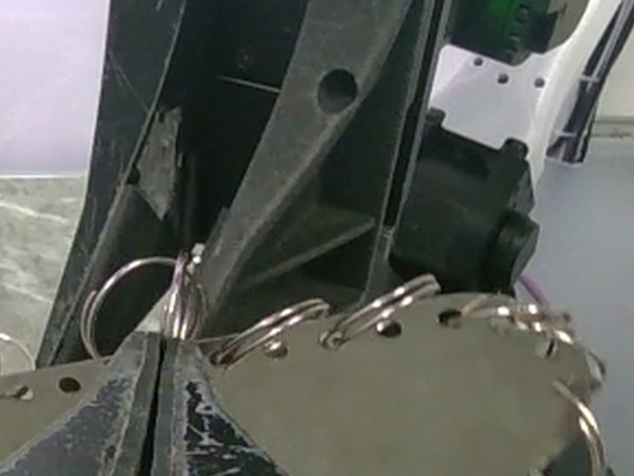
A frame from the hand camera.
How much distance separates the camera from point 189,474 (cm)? Approximately 8.5 cm.
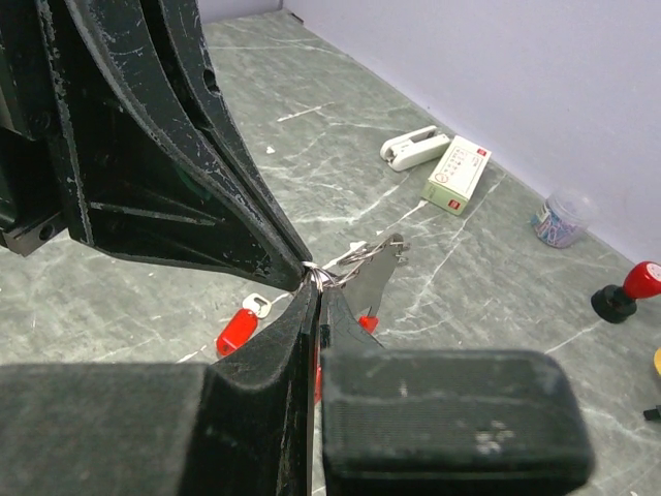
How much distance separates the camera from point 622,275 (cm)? Approximately 51.0 cm.
